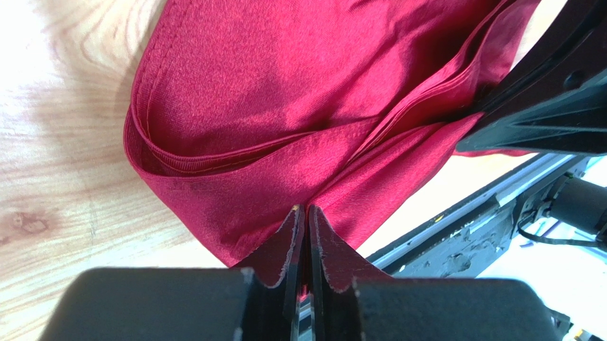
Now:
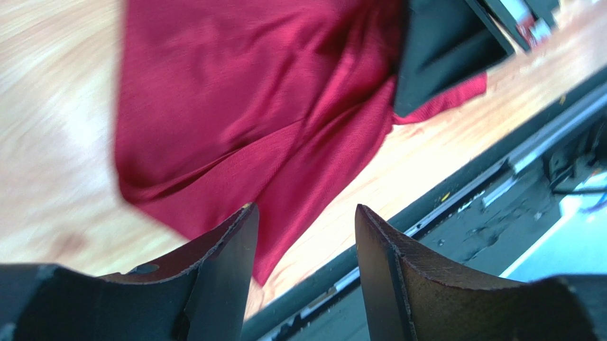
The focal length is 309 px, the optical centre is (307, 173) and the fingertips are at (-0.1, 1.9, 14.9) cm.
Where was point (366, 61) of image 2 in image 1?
[463, 77]
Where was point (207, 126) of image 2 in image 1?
[281, 90]
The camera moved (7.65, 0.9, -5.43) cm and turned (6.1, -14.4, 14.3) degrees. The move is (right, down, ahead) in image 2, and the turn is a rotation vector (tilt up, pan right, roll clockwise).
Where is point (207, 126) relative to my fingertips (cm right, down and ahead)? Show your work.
In image 1: (281, 90)
Lens distortion: small
With the camera's turn undone = (281, 90) rotated by (-6.1, 14.4, -14.3) degrees = (343, 123)
Parallax in x = 343 - 207 = 136 px
Pixels from centre = 343 - 307 = 36 px
Depth = (focal length × move right - pixels from centre × move ahead) / parallax = (309 × 7.65 - 36 × (-5.43)) / 136 = (2363.85 - (-195.48)) / 136 = 2559.33 / 136 = 18.8 cm
Right of the camera = (x - centre x) × depth / focal length = (207 - 307) × 18.8 / 309 = -6.1 cm
Down from the camera = (y - centre y) × depth / focal length = (126 - 173) × 18.8 / 309 = -2.9 cm
Offset = (right, down, depth) - fingertips = (-6.1, -2.9, 18.8) - (-0.1, 1.9, 14.9) = (-6.0, -4.8, 3.9) cm
Is that point where the fingertips would close? no
